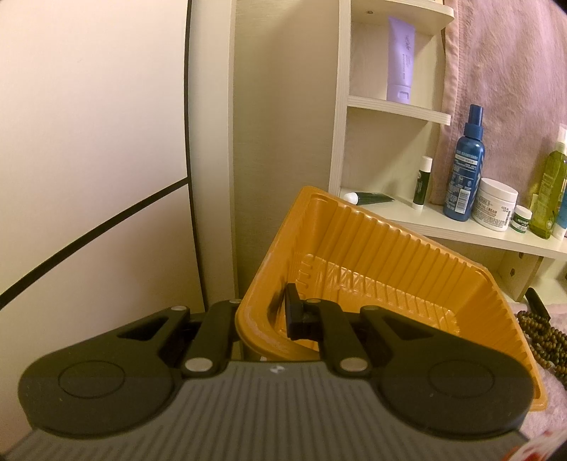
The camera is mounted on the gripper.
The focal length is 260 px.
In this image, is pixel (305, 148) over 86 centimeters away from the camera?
No.

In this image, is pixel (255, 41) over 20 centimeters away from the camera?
Yes.

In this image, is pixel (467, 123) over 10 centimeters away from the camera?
Yes.

